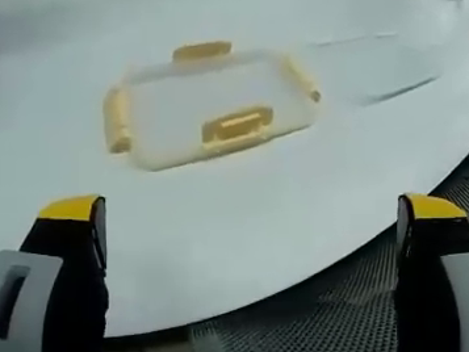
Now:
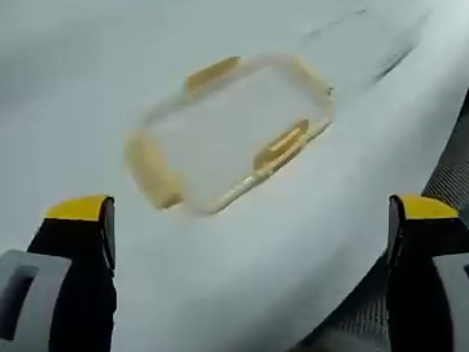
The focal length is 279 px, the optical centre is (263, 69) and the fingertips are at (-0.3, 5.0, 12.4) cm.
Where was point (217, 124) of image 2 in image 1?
[191, 97]
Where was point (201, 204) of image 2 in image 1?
[145, 159]
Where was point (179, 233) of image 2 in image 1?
[118, 178]
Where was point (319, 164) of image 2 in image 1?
[281, 159]
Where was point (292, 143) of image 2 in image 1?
[250, 128]
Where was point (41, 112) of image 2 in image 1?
[54, 55]
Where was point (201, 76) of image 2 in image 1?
[188, 52]
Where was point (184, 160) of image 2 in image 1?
[148, 118]
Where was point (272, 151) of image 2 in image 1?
[223, 127]
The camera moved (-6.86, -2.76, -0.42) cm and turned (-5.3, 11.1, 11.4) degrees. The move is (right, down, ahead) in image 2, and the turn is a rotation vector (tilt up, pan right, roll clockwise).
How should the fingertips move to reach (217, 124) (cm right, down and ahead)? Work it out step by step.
In image 1: (191, 97)
Lens distortion: small
Without the rotation = (191, 97) rotated by (5.3, -11.1, -11.4) degrees = (136, 92)
Parallax in x = 136 - 217 = -81 px
Pixels from centre = 136 - 263 = -127 px
Depth = (focal length * move right - pixels from centre * move ahead) / parallax = (279 * (-6.86) - (-127) * (-0.42)) / (-81) = (-1913.94 - 53.34) / (-81) = -1967.28 / (-81) = 24.3 cm
Right of the camera: about -4.1 cm
Down from the camera: about 4.9 cm
Offset = (right, down, depth) - fingertips = (-4.1, 4.9, 24.3) - (-0.3, 5.0, 12.4) = (-3.8, -0.1, 11.9) cm
If I closed now, would that point be between the fingertips? no
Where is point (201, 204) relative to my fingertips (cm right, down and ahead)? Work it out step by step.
In image 1: (145, 159)
Lens distortion: large, but it has little effect on this depth
Without the rotation = (145, 159) rotated by (5.3, -11.1, -11.4) degrees = (100, 167)
Parallax in x = 100 - 201 = -101 px
Pixels from centre = 100 - 263 = -163 px
Depth = (focal length * move right - pixels from centre * move ahead) / parallax = (279 * (-6.86) - (-163) * (-0.42)) / (-101) = (-1913.94 - 68.46) / (-101) = -1982.4 / (-101) = 19.6 cm
Right of the camera: about -4.8 cm
Down from the camera: about 10.5 cm
Offset = (right, down, depth) - fingertips = (-4.8, 10.5, 19.6) - (-0.3, 5.0, 12.4) = (-4.5, 5.5, 7.2) cm
If I closed now, would that point be between the fingertips? no
